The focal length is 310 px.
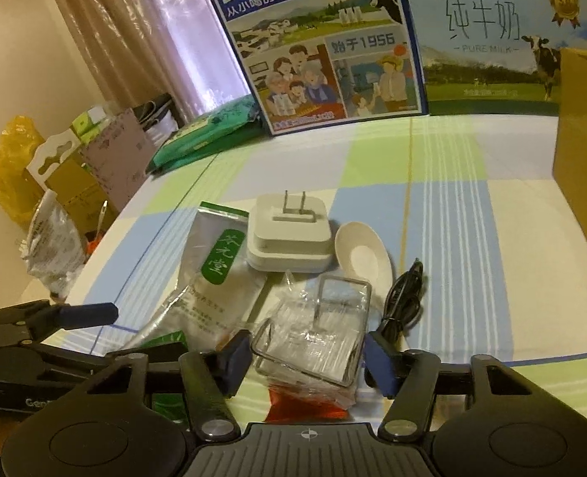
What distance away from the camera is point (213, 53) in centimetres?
123.3

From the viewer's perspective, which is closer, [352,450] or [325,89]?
[352,450]

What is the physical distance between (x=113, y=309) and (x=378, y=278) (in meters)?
0.22

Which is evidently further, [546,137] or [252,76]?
[252,76]

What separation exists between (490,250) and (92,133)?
1422mm

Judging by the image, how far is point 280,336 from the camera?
13.6 cm

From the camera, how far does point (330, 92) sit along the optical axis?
375 mm

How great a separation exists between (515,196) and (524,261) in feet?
0.24

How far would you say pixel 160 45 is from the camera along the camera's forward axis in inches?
46.15

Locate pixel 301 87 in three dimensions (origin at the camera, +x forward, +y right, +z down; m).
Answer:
(0.379, 0.008, -0.199)

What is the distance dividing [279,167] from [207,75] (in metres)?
1.23

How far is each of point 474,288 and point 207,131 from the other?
0.42 m

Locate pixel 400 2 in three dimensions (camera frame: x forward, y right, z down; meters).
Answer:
(0.263, 0.115, -0.271)

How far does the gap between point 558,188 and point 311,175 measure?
0.26m

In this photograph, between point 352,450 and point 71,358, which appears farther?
point 71,358

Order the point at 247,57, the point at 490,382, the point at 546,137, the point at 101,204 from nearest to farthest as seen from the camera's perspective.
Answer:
the point at 490,382 < the point at 546,137 < the point at 247,57 < the point at 101,204

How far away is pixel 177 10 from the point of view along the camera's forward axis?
1.07 meters

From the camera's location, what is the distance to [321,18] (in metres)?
0.30

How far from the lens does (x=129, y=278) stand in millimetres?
325

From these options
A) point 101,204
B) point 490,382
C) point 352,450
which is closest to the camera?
point 352,450

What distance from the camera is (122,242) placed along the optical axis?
0.39 metres

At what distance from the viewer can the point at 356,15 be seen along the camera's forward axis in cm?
29.0

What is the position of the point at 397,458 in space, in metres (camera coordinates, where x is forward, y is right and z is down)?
(0.045, 0.019, 0.040)
